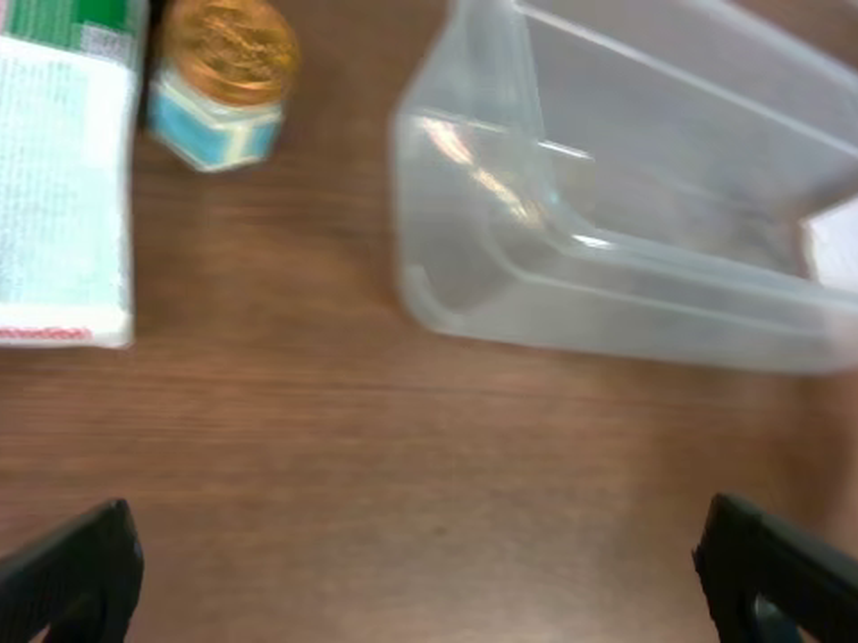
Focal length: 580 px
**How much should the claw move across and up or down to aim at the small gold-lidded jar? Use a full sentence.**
For a straight-on approach to the small gold-lidded jar, shift the end effector 5.9 cm left and 6.8 cm up.

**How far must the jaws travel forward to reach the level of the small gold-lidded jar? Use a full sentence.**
Along the gripper's pointing direction, the small gold-lidded jar lies ahead of the fingertips by 12.4 cm.

